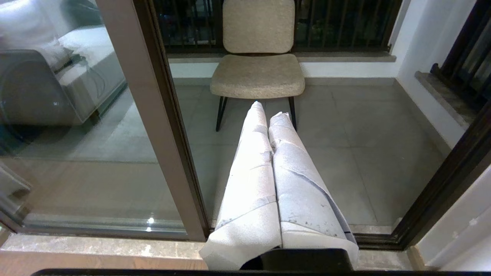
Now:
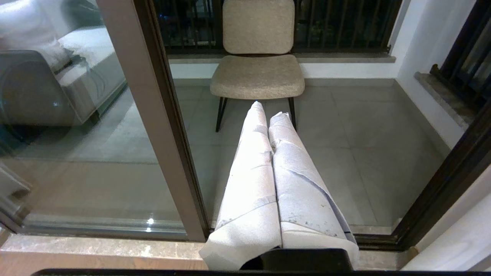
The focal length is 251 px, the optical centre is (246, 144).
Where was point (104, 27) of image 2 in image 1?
[103, 27]
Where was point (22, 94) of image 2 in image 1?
[22, 94]
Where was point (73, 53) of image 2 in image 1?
[73, 52]
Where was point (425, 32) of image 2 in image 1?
[426, 31]
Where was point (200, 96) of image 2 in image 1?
[200, 95]
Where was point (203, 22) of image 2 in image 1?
[203, 21]
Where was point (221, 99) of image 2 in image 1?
[221, 98]
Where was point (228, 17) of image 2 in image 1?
[228, 16]
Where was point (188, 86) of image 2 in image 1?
[188, 86]
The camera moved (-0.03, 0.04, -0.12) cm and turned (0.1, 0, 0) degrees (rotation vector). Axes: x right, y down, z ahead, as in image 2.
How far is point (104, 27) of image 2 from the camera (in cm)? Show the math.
In image 1: (103, 27)
Lens distortion: small
With the camera's turn undone = (103, 27) rotated by (-0.1, 0, 0) degrees = (103, 28)
Disparity in x = 103 - 104 = -1 px, too small to triangulate
Depth by eye ≈ 54.1 cm
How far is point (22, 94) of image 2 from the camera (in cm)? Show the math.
In image 1: (22, 94)
Lens distortion: small
With the camera's turn undone = (22, 94) rotated by (-0.1, 0, 0) degrees = (22, 94)
Disparity in x = 22 - 22 = 0 px, too small to triangulate
Depth by eye ≈ 70.8 cm
